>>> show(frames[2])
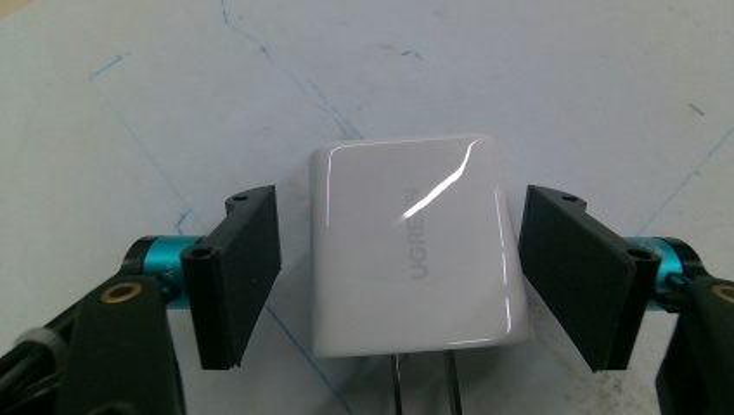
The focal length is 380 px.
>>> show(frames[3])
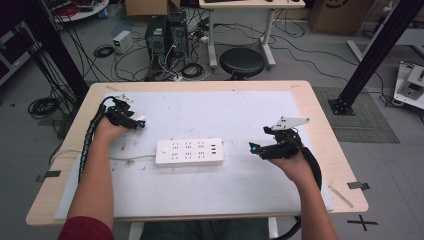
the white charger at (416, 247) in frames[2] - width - 43 mm
